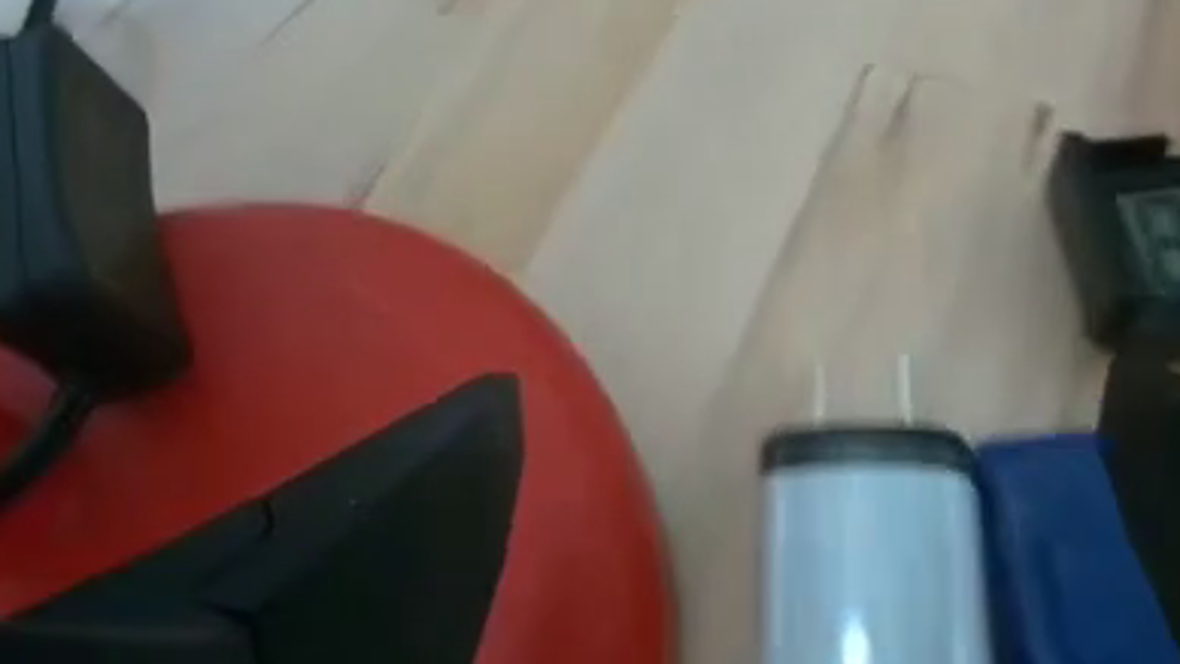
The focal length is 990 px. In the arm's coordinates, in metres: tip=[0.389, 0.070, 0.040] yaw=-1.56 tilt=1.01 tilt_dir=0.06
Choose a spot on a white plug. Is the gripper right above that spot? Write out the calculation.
White plug: at (866, 571)
Spot straight below the gripper: (825, 474)
Gap right in the image ≈ 0.004 m
Gap up in the image ≈ -0.013 m
Image right, in the arm's axes = (cos(yaw), sin(yaw)) = (cos(-1.56), sin(-1.56)) = (0.011, -1.000)
Image up, in the arm's axes = (-sin(yaw), cos(yaw)) = (1.000, 0.011)
Move = gap right × image right + gap up × image up = 0.004 × (0.011, -1.000) + (-0.013) × (1.000, 0.011) = (-0.013, -0.004) m
Goal = tip + move = (0.389, 0.070) + (-0.013, -0.004) = (0.376, 0.066) m
Distance to move = √((-0.013)² + (-0.004)²) = 0.014 m
Lined up (within 0.02 m)? 0.014 < 0.02, so yes
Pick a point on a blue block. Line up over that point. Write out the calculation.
Blue block: at (1063, 601)
Spot straight below the gripper: (825, 474)
Gap right in the image ≈ 0.030 m
Gap up in the image ≈ -0.012 m
Image right, in the arm's axes = (cos(yaw), sin(yaw)) = (cos(-1.56), sin(-1.56)) = (0.011, -1.000)
Image up, in the arm's axes = (-sin(yaw), cos(yaw)) = (1.000, 0.011)
Move = gap right × image right + gap up × image up = 0.030 × (0.011, -1.000) + (-0.012) × (1.000, 0.011) = (-0.012, -0.030) m
Goal = tip + move = (0.389, 0.070) + (-0.012, -0.030) = (0.377, 0.040) m
Distance to move = √((-0.012)² + (-0.030)²) = 0.032 m
Lined up to begin with (within 0.02 m)? 0.032 ≥ 0.02, so no
